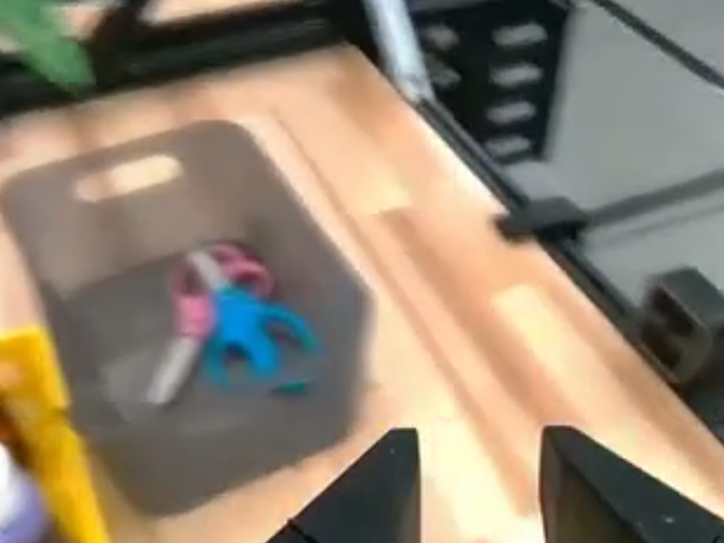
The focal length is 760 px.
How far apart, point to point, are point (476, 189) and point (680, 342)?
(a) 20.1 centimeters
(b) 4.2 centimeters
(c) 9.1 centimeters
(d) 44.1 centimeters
a
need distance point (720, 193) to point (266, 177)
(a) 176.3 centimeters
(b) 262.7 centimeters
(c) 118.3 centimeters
a
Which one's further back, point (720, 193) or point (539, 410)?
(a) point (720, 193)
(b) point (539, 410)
a
